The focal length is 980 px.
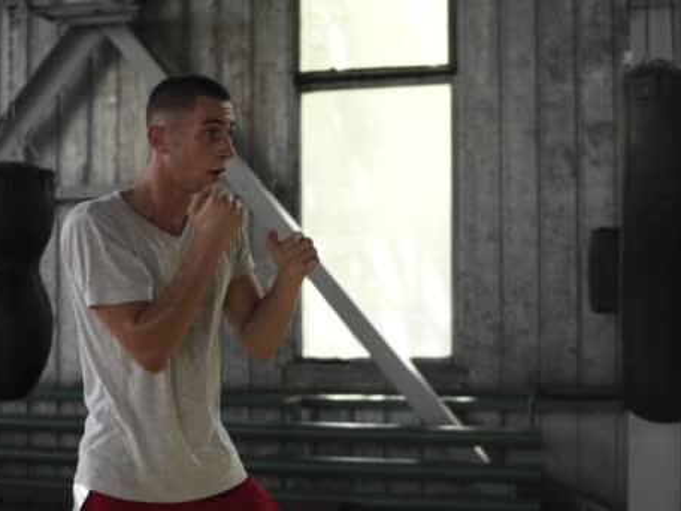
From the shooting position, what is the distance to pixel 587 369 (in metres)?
4.79

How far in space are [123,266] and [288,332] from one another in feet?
10.6

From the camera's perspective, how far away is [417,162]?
495 cm

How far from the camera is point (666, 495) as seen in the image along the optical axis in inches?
144

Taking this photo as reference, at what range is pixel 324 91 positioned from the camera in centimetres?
506

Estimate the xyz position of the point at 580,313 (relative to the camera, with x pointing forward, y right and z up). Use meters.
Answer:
(4.79, 1.15, -0.28)

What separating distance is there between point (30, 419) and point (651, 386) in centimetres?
336

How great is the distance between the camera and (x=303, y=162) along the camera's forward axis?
5.10 meters

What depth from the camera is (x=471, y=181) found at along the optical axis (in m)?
4.88

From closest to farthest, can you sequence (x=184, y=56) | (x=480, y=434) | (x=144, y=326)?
1. (x=144, y=326)
2. (x=480, y=434)
3. (x=184, y=56)

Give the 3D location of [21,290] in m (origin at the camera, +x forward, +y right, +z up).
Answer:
(3.56, -1.17, -0.13)

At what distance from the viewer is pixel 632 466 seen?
3682 millimetres

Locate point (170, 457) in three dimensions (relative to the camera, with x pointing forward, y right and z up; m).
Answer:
(1.89, -0.33, -0.39)

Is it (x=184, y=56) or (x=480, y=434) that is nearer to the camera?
(x=480, y=434)

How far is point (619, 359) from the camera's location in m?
4.79

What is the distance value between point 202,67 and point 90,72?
0.65 metres

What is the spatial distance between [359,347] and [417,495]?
0.87m

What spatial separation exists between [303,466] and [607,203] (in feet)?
6.28

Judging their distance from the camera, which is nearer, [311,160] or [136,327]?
[136,327]

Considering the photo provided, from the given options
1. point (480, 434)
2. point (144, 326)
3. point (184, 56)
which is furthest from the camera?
point (184, 56)

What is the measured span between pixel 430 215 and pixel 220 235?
10.5ft

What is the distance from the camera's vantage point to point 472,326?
4.90 metres

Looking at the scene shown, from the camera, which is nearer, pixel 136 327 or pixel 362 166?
pixel 136 327
